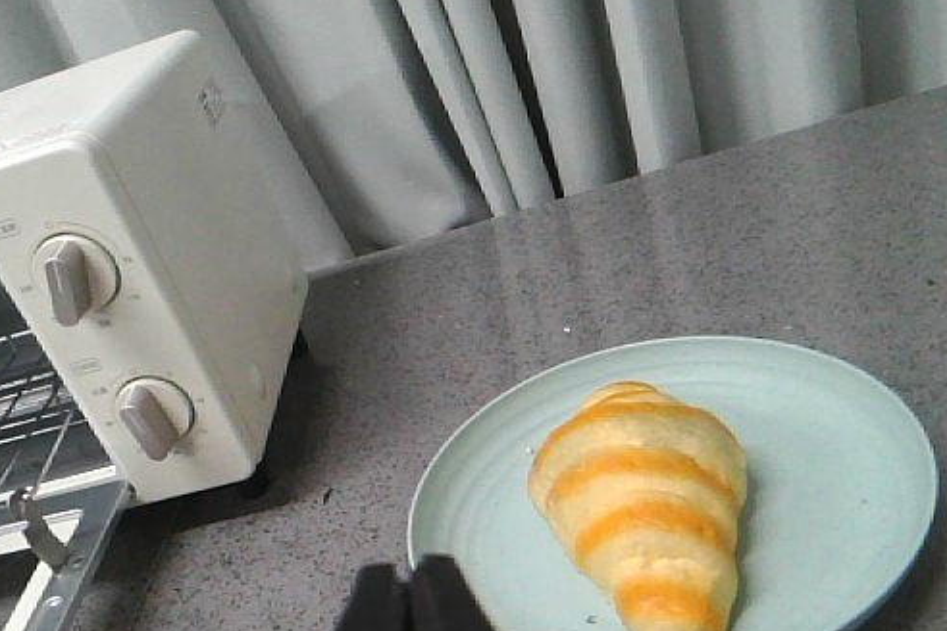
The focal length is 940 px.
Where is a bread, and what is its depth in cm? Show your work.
Position in the image: (636, 481)
Edge pixels: (581, 408), (735, 598)
Size in the image = sqrt((735 - 581)^2 + (598 - 408)^2) = 245 px
Real size ≈ 9.2 cm
Distance from the camera = focal length * real size / size in the image = 940 * 9.2 / 245 = 35.3 cm
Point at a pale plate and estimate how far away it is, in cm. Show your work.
Position in the image: (838, 514)
Edge pixels: (410, 518), (930, 518)
Size in the image = 930 - 410 = 520 px
Real size ≈ 19.2 cm
Distance from the camera = focal length * real size / size in the image = 940 * 19.2 / 520 = 34.7 cm
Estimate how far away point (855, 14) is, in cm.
65.0
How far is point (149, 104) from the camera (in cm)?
44.0
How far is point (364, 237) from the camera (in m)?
0.76
